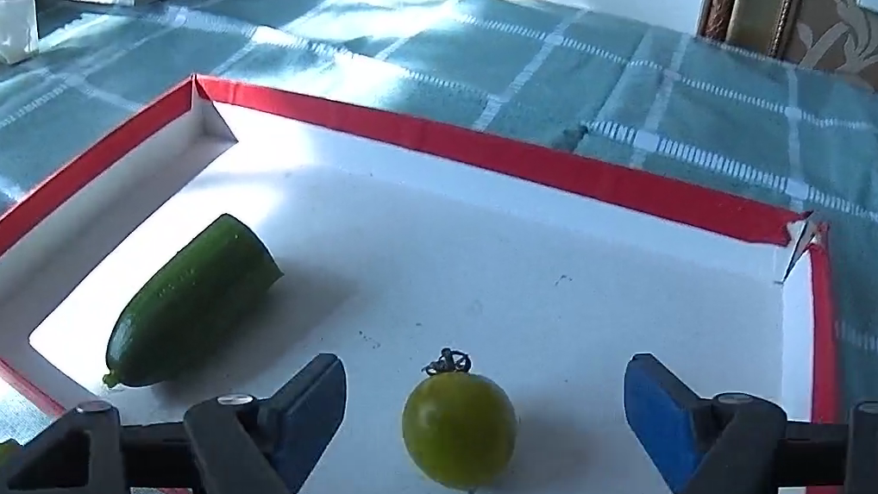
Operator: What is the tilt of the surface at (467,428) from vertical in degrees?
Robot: 51
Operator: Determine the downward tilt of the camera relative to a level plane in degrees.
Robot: 42
